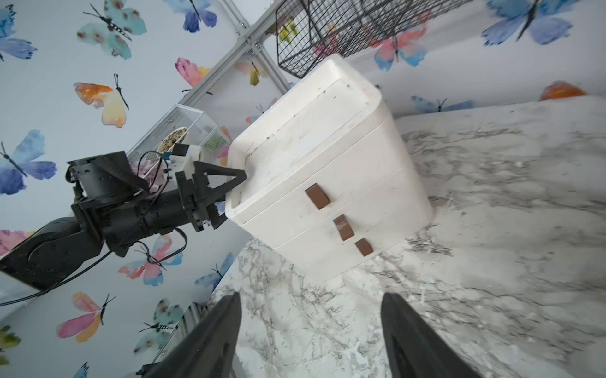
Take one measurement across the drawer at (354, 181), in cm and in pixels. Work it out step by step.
True span ≈ 25.4 cm
Edges: (269, 245), (404, 145)
Apparent span = √((404 - 269)² + (245 - 145)²) = 168 px
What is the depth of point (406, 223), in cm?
37.3
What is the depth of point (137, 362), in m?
0.608
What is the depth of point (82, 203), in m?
0.259
